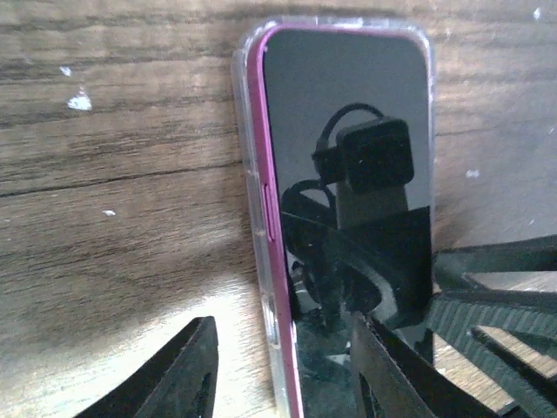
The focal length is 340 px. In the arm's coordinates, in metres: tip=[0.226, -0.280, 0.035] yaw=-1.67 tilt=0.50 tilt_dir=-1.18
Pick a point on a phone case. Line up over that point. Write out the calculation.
Phone case: at (254, 138)
Spot straight below the gripper: (249, 295)
Offset right in the image ≈ 0.001 m
Offset up in the image ≈ 0.054 m
Image right, in the arm's axes = (cos(yaw), sin(yaw)) = (cos(-1.67), sin(-1.67)) = (-0.099, -0.995)
Image up, in the arm's axes = (-sin(yaw), cos(yaw)) = (0.995, -0.099)
Move = offset right · image right + offset up · image up = 0.001 · (-0.099, -0.995) + 0.054 · (0.995, -0.099) = (0.054, -0.006) m
Target = tip + move = (0.226, -0.280) + (0.054, -0.006) = (0.280, -0.286) m
Length of the move = √(0.054² + (-0.006)²) = 0.054 m
Lined up to begin with (within 0.02 m)? 0.054 ≥ 0.02, so no
